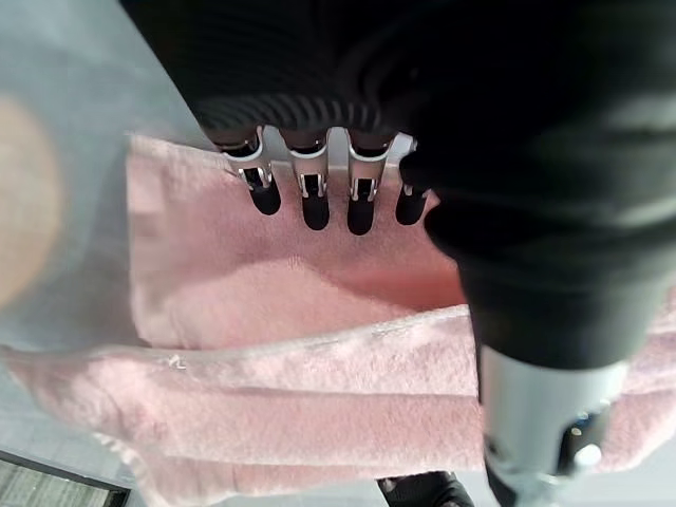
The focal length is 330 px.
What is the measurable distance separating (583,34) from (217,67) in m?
0.06

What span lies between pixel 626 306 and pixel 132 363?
233 millimetres

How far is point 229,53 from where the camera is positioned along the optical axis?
2.50 inches

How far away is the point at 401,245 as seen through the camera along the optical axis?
18.6 centimetres

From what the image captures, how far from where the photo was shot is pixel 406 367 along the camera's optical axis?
7.15 inches

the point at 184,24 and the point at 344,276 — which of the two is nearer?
the point at 184,24

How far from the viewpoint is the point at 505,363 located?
0.260 feet

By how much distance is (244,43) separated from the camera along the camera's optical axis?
2.38 inches

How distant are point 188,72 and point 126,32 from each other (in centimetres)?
10.7

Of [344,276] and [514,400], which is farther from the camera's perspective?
[344,276]

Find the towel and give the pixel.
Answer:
(265, 360)

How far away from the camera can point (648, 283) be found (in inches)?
2.29

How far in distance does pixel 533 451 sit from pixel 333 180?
0.471 ft

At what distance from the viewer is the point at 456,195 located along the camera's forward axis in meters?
0.06

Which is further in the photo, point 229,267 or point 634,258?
point 229,267

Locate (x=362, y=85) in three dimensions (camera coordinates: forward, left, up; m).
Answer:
(0.063, -0.003, 0.036)

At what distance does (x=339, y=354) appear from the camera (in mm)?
181

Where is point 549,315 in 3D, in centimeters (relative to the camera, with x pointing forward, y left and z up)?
(6.5, -4.0, -0.8)
